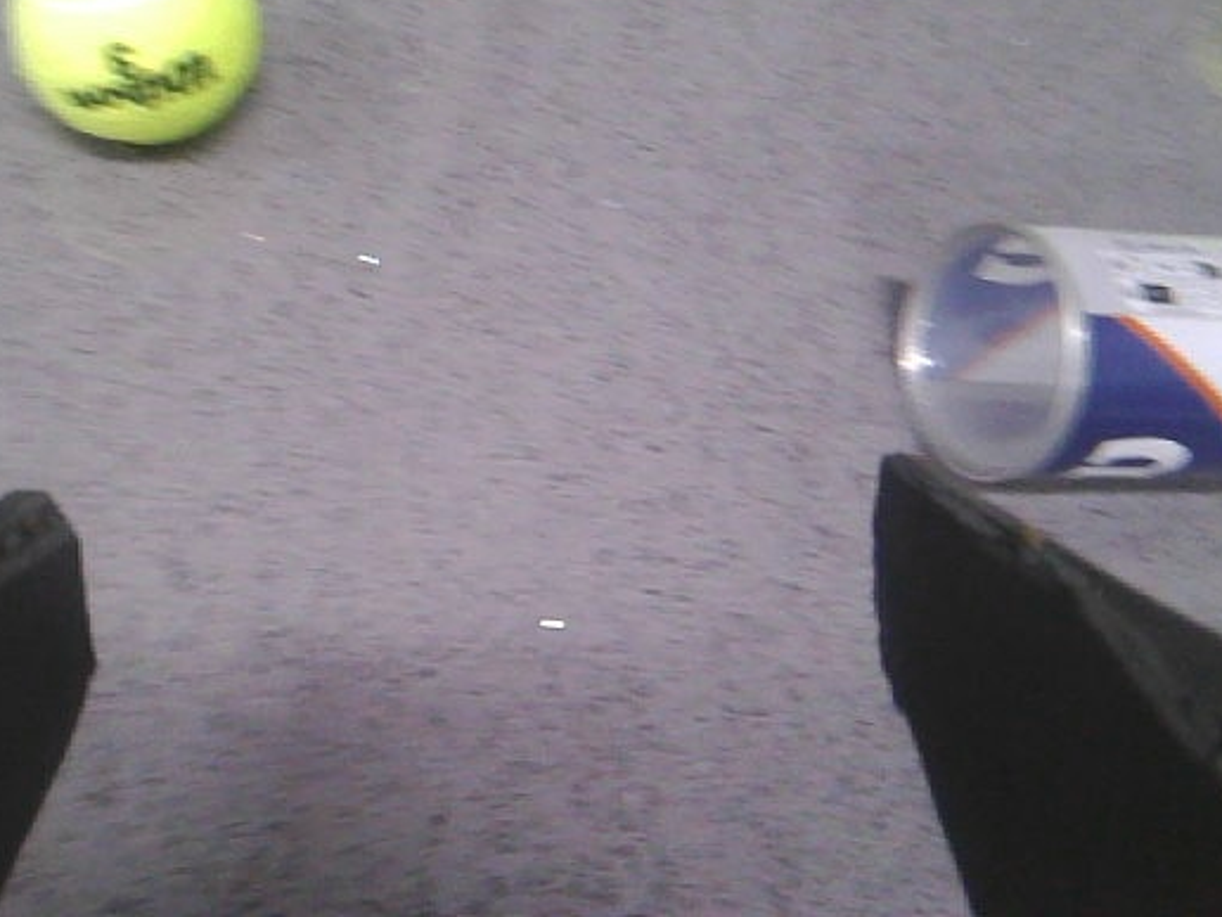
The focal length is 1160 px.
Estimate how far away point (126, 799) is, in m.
0.260
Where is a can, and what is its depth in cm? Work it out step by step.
Position in the image: (1062, 354)
Endpoints: (1064, 228), (1064, 477)
Size in the image = 477 - 228 = 249 px
Real size ≈ 6.8 cm
Distance = focal length * real size / size in the image = 1160 * 6.8 / 249 = 31.7 cm
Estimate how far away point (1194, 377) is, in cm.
30.1
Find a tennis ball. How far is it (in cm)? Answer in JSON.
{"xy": [131, 10], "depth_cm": 31.4}
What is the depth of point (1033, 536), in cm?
8.5
